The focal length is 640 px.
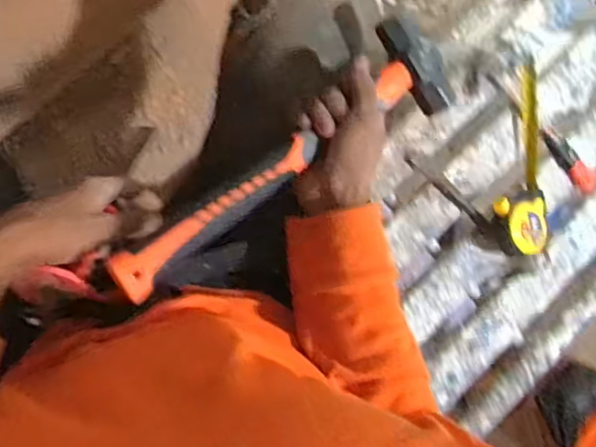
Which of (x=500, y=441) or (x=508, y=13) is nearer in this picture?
(x=508, y=13)

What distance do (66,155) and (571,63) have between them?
0.81 meters

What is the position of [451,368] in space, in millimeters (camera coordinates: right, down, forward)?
(224, 208, 967)

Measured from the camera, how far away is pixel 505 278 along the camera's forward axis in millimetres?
985

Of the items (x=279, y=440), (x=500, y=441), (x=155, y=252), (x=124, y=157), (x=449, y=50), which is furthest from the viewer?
(x=500, y=441)

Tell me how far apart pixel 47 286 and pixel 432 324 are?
60.1 centimetres

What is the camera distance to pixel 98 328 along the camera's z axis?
51.1 cm

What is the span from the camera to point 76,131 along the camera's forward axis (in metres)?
1.01

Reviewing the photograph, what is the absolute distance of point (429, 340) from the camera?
0.96m

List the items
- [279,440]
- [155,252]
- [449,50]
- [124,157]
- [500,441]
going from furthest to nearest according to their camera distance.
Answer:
[500,441]
[124,157]
[449,50]
[155,252]
[279,440]

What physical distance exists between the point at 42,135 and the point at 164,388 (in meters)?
0.75

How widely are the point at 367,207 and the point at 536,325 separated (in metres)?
0.56

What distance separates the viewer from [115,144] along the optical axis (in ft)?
3.40

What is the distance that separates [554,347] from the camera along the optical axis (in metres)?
1.00

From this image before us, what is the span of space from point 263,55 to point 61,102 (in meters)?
0.50

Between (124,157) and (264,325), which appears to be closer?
(264,325)

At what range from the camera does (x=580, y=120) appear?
987 mm

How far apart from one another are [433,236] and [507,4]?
15.21 inches

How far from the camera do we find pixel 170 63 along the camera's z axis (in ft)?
3.33

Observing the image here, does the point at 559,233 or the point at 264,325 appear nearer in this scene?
the point at 264,325

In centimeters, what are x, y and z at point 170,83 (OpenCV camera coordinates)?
(-20.7, -22.9, 102.5)

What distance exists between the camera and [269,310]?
582 mm

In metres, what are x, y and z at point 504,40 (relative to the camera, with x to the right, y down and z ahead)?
(0.323, -0.286, 0.971)
